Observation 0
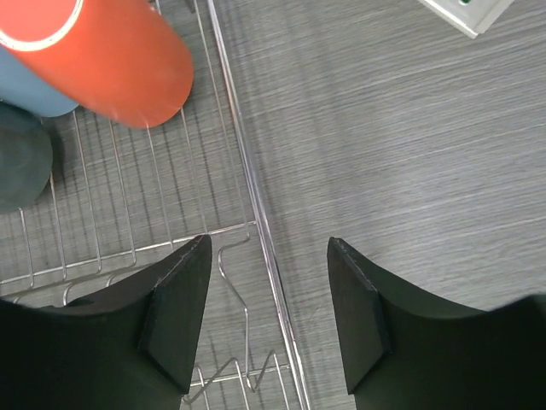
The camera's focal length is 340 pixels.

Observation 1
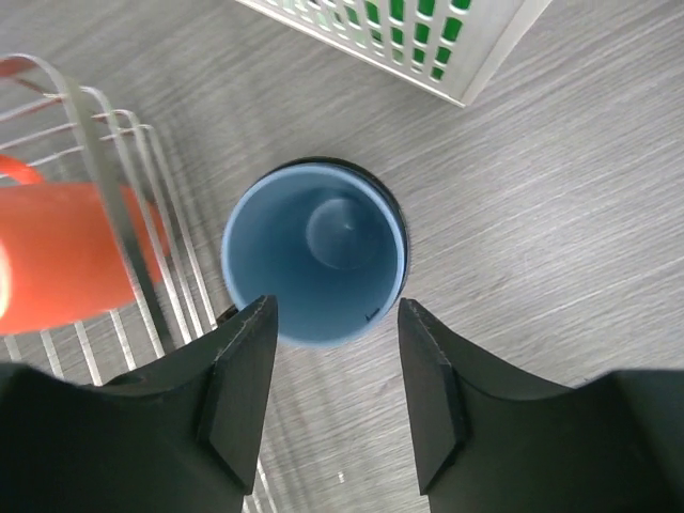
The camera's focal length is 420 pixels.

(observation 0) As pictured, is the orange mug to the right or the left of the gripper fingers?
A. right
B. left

B.

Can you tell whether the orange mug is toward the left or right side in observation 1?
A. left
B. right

A.

